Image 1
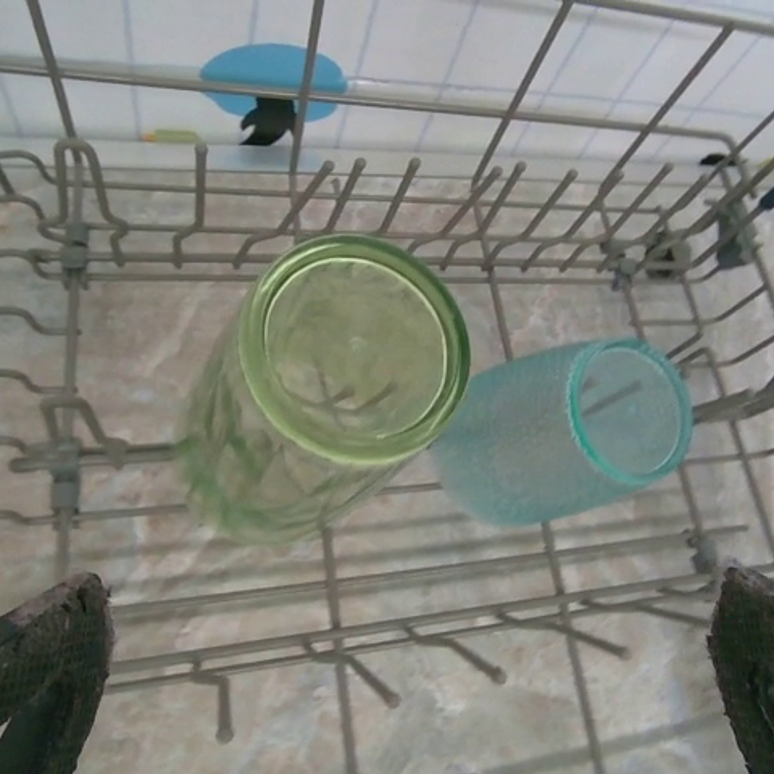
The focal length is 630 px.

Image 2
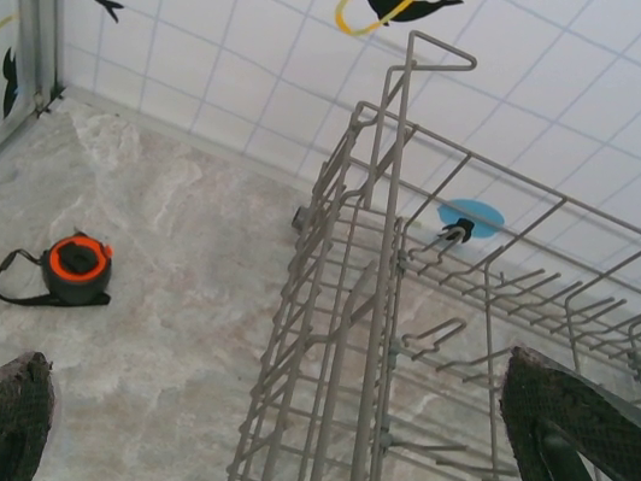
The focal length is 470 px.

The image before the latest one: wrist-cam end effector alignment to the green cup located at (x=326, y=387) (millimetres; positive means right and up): -21, 1
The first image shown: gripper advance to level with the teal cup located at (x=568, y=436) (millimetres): 117
